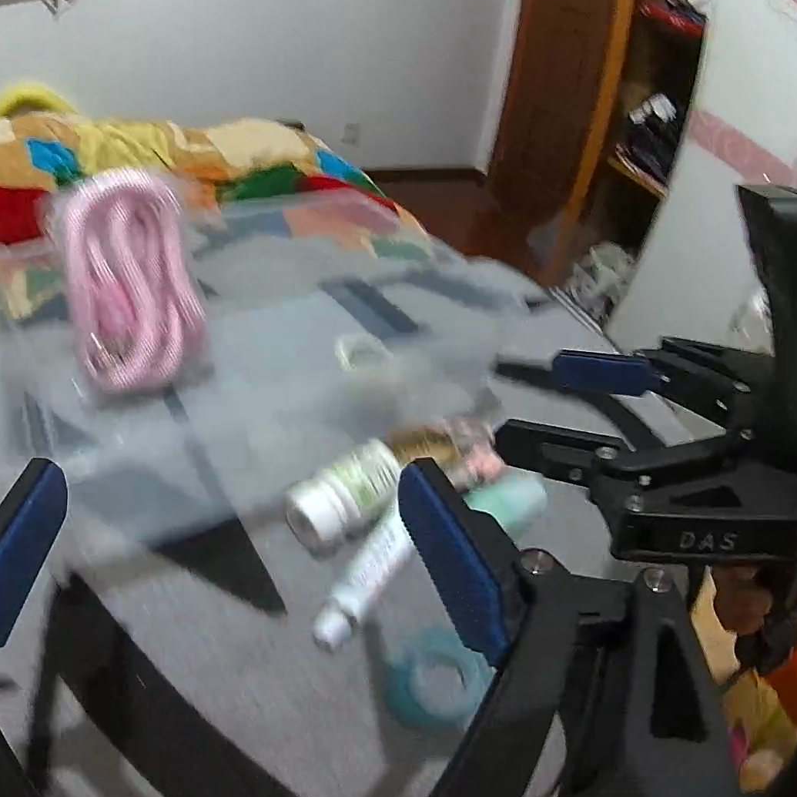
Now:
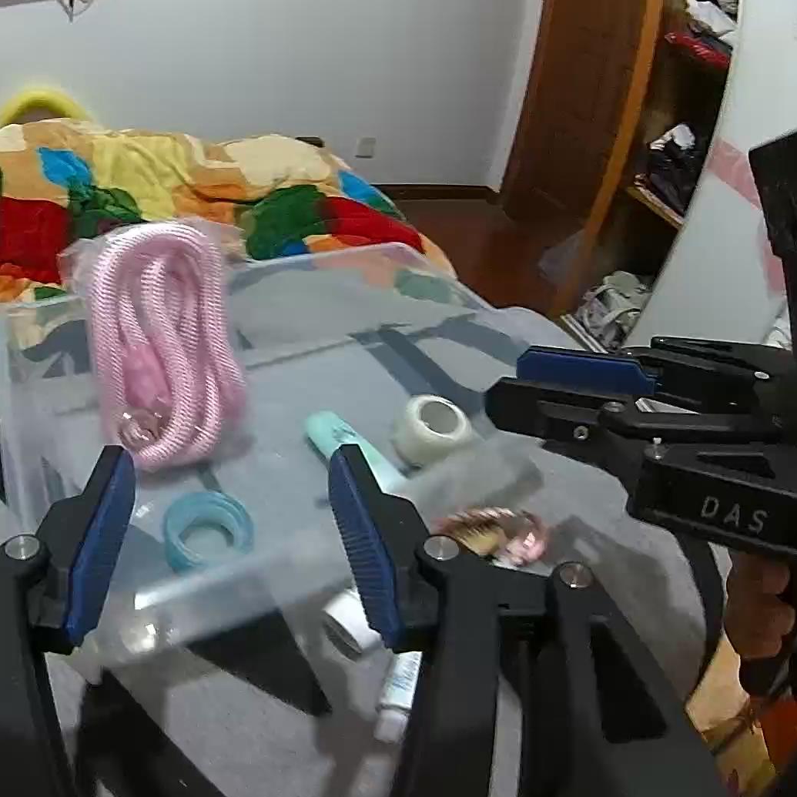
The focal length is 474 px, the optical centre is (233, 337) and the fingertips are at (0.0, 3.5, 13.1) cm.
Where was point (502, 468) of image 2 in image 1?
[460, 393]
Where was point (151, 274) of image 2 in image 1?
[117, 219]
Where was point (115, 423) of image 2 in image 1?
[88, 351]
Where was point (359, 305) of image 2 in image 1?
[331, 263]
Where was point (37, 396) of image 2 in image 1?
[22, 343]
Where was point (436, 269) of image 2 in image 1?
[409, 232]
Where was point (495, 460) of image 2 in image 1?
[453, 386]
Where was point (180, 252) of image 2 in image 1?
[142, 200]
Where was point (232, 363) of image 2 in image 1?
[192, 297]
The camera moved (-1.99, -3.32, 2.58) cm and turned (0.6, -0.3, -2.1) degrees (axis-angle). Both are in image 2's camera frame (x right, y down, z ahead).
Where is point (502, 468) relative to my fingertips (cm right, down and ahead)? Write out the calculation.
In image 1: (460, 393)
Lens distortion: too large to triangulate
Estimated depth ~ 20.3 cm
Right of the camera ~ 13.4 cm
Down from the camera ~ 6.5 cm
From the fingertips = (right, down, depth) - fingertips = (13.4, 6.5, 20.3) - (0.0, 3.5, 13.1) = (13.4, 3.0, 7.2) cm
Between the fingers? no
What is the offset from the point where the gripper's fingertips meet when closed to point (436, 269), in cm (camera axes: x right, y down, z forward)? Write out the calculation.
In image 1: (409, 232)
Lens distortion: too large to triangulate
Estimated depth ~ 27.8 cm
Right of the camera ~ 12.8 cm
Down from the camera ~ -4.3 cm
From the fingertips = (right, down, depth) - fingertips = (12.8, -4.3, 27.8) - (0.0, 3.5, 13.1) = (12.8, -7.8, 14.7) cm
Between the fingers? no
